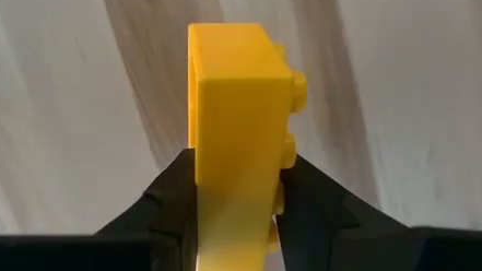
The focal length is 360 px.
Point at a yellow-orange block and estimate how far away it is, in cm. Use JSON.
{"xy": [247, 91], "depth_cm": 7.1}
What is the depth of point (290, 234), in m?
0.082
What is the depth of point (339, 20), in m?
0.134
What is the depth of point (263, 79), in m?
0.070
